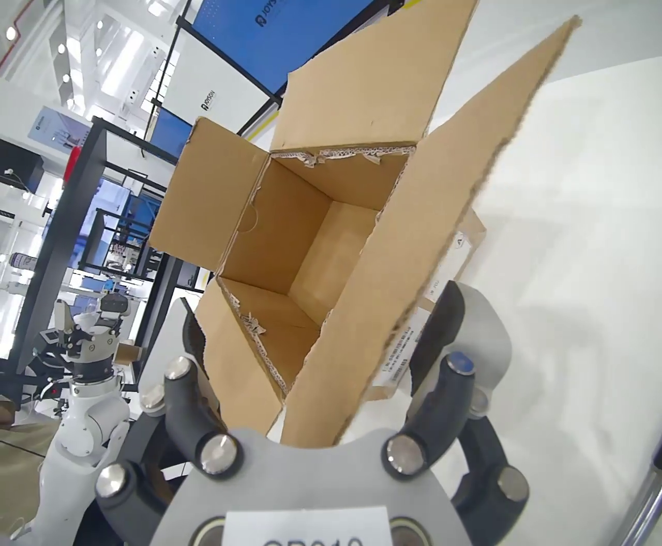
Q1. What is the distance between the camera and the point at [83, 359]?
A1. about 0.377 m

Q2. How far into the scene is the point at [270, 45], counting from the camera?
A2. about 2.187 m

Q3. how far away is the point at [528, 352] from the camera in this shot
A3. about 0.221 m

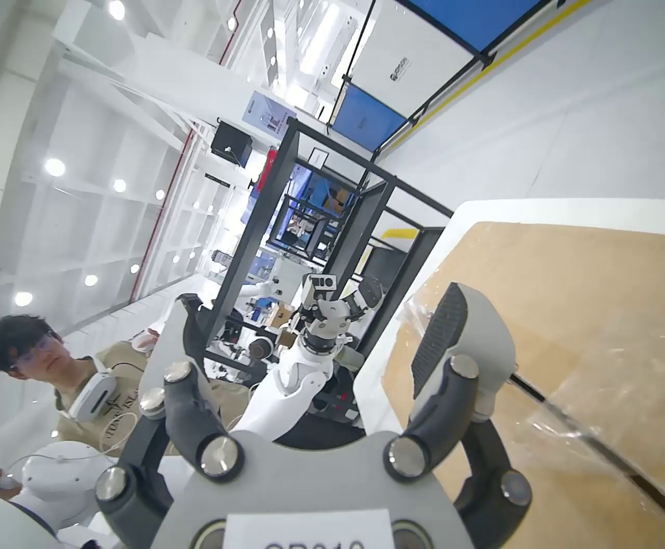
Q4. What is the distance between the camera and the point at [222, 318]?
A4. about 0.873 m

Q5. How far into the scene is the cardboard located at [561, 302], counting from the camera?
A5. about 0.160 m

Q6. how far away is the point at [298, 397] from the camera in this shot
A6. about 0.470 m

